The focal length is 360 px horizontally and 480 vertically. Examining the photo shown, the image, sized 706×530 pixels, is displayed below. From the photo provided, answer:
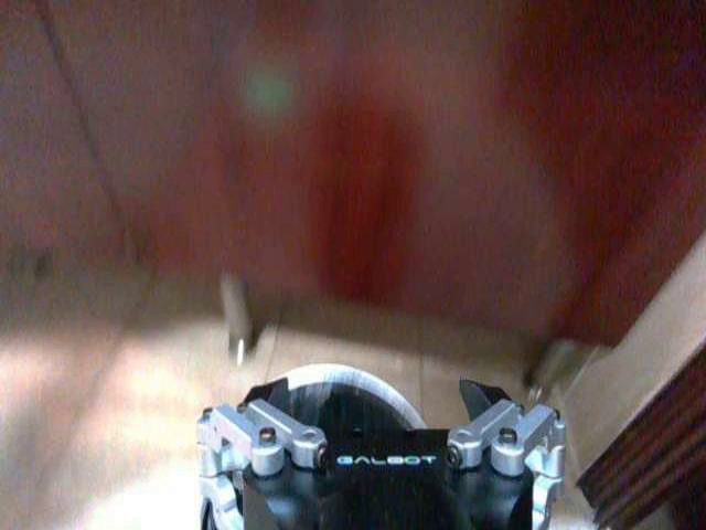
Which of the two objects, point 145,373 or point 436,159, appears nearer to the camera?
point 436,159

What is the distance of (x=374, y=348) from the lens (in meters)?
0.758

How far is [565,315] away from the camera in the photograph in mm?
540

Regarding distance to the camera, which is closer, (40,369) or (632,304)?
(632,304)

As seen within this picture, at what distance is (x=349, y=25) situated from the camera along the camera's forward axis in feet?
1.166

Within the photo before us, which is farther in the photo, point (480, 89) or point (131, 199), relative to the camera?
point (131, 199)

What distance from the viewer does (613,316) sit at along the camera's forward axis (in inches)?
20.88

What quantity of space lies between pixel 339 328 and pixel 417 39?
0.505 meters

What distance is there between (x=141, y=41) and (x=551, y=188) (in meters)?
0.481

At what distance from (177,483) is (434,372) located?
1.604ft

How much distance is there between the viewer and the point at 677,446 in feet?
1.485

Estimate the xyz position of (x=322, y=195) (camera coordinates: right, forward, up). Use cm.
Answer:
(-4.2, 46.5, 7.5)

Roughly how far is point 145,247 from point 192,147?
178 mm

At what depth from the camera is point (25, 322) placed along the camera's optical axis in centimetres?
71.1

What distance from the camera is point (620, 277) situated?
1.609 ft

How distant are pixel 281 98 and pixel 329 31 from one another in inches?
3.13

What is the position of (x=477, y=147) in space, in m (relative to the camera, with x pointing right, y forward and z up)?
(0.140, 0.412, 0.108)

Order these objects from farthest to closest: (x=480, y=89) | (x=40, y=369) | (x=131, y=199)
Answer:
1. (x=40, y=369)
2. (x=131, y=199)
3. (x=480, y=89)

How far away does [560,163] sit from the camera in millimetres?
412

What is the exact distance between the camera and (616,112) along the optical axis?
0.375 metres

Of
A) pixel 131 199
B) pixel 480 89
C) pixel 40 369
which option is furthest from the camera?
pixel 40 369

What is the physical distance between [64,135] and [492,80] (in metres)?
0.519

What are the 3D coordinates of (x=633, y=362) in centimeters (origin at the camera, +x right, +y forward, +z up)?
(43.0, 54.8, -10.4)
